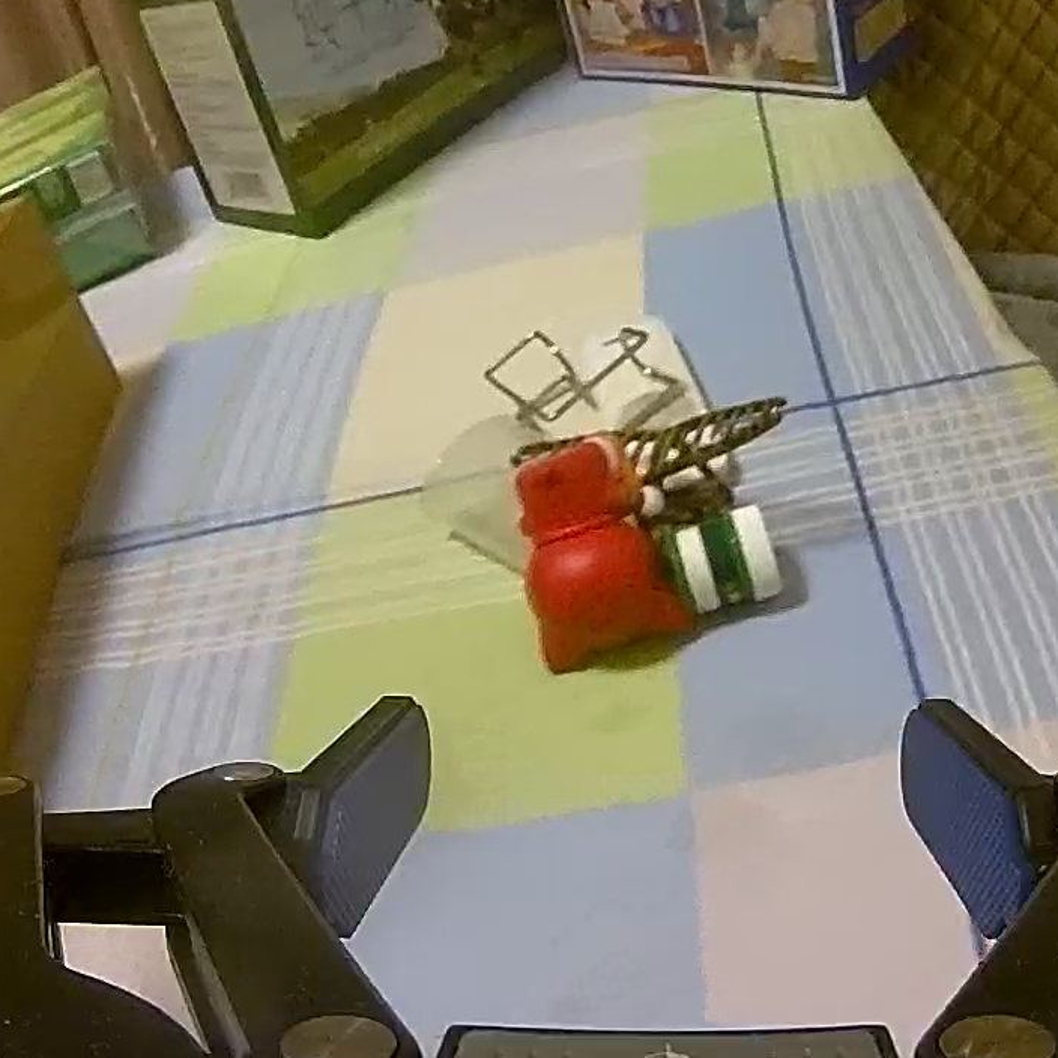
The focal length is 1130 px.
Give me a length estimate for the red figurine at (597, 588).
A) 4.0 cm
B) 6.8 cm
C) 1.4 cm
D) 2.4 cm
B) 6.8 cm

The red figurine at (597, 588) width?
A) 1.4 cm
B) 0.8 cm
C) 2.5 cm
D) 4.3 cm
D) 4.3 cm

